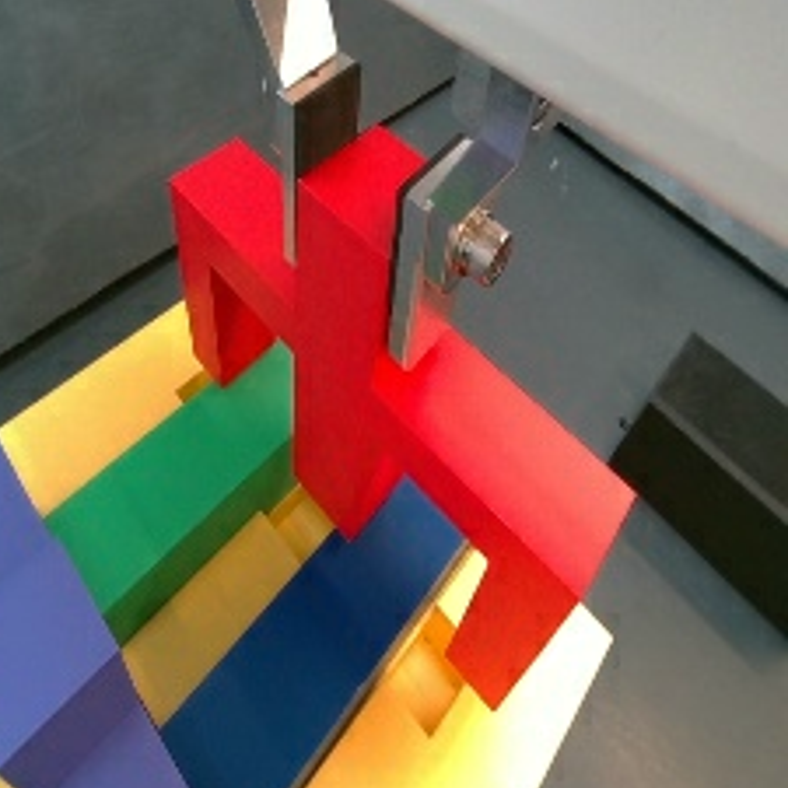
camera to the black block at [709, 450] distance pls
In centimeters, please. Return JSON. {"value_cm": 28.8}
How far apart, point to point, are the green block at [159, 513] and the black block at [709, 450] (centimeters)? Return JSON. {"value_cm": 27.8}
